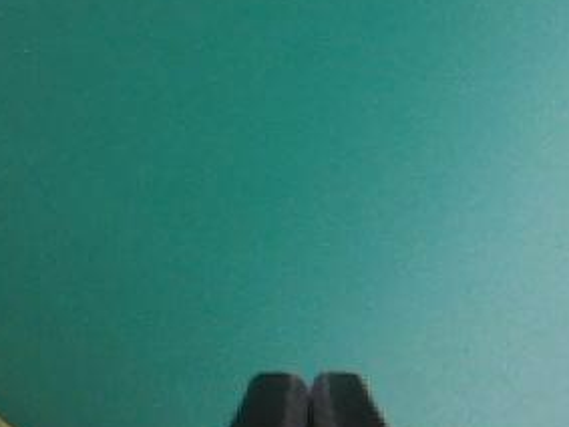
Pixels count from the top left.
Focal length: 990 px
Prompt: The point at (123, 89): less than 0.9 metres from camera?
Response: yes

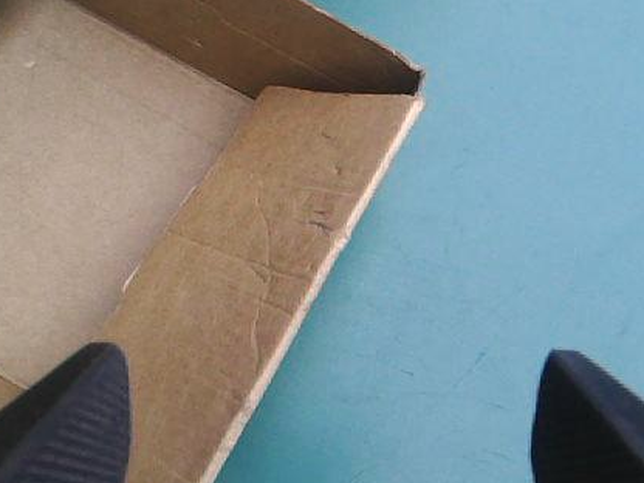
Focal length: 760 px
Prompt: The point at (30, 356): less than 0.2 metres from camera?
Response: no

